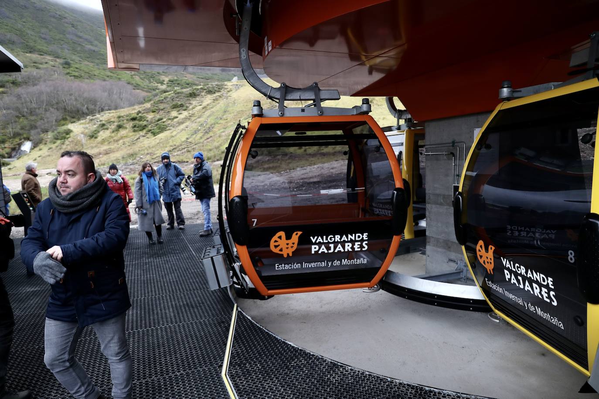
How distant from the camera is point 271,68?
443 cm

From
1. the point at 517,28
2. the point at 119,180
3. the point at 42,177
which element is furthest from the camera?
the point at 42,177

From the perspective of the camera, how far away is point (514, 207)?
96.6 inches

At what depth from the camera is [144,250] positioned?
634cm

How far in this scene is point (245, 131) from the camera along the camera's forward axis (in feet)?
10.2

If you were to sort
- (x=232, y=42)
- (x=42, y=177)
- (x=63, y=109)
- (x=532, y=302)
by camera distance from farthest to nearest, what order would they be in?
(x=63, y=109), (x=42, y=177), (x=232, y=42), (x=532, y=302)

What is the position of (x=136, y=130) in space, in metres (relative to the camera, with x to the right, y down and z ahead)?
(-20.41, -8.72, 46.19)

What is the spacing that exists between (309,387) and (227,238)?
170 cm

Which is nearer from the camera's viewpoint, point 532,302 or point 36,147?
point 532,302

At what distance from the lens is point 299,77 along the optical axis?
494 centimetres

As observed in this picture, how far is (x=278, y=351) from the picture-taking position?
2.92 m

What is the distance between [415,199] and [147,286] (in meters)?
4.76

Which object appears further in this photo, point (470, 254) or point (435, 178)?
point (435, 178)

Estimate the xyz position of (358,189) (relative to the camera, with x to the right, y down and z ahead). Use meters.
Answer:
(0.60, -0.10, 3.76)

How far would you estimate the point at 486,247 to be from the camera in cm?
268

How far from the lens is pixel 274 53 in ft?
12.3

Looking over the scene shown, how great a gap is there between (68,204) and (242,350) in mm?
1727

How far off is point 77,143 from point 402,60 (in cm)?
4921

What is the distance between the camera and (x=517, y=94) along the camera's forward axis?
2480mm

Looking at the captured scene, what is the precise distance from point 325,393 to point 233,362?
76 centimetres

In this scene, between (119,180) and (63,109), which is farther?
(63,109)

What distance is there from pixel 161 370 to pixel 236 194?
1.40 meters

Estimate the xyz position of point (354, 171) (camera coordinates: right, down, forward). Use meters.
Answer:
(0.55, -0.28, 3.70)
